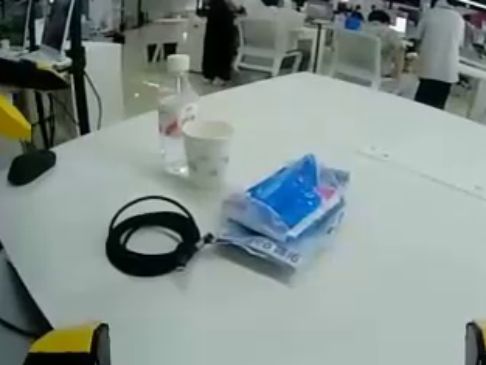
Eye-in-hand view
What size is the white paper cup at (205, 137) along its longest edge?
0.096 meters
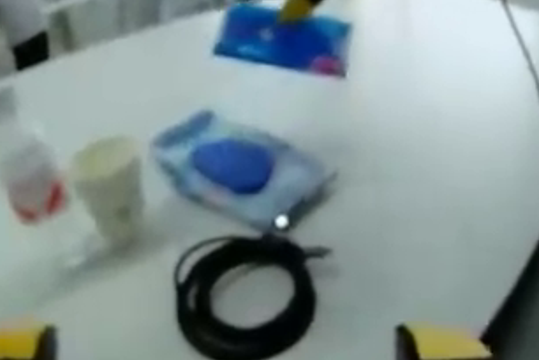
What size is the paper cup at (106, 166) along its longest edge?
0.099 meters
